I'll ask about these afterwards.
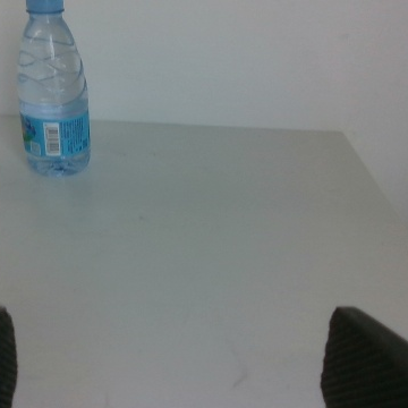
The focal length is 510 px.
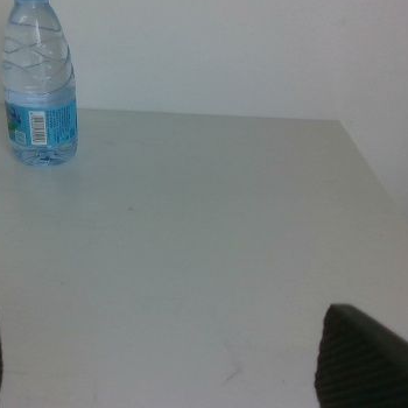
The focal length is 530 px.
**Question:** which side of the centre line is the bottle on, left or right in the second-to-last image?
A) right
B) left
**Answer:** B)

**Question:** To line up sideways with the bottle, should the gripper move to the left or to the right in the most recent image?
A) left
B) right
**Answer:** A)

